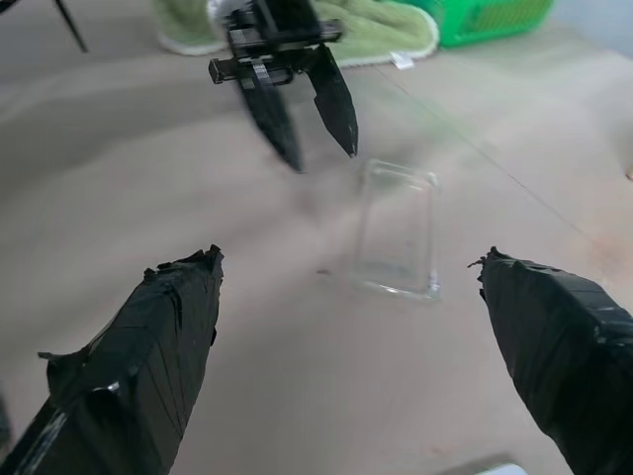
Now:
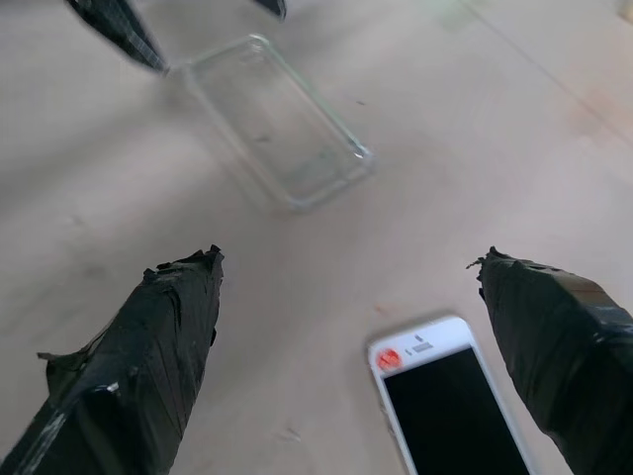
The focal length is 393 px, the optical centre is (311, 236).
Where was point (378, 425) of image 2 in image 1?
out of view
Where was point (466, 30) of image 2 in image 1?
[498, 181]
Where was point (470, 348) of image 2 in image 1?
out of view
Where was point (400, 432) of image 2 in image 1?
out of view
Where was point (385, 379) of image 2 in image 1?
out of view
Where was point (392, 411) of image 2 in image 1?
out of view
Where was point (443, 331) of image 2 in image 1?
out of view
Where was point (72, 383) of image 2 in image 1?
on the gripper
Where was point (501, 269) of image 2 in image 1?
on the gripper
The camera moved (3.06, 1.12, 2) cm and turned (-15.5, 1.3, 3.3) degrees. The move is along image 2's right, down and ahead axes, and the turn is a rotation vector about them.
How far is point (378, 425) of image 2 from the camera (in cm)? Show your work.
Match in image 1: out of view, so can't triangulate
Estimated depth ≈ 17.8 cm
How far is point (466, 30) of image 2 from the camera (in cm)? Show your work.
Match in image 1: (498, 181)
Lens distortion: small
With the camera's turn undone = (498, 181) rotated by (15.5, -1.3, -3.3) degrees = (495, 55)
Disparity in x = 495 - 466 = 29 px
Pixels from centre = 495 - 311 = 184 px
Depth = (focal length × move right - pixels from centre × move ahead) / disparity = (393 × 3.06 - 184 × 2) / 29 = (1202.58 - 368) / 29 = 834.58 / 29 = 28.8 cm
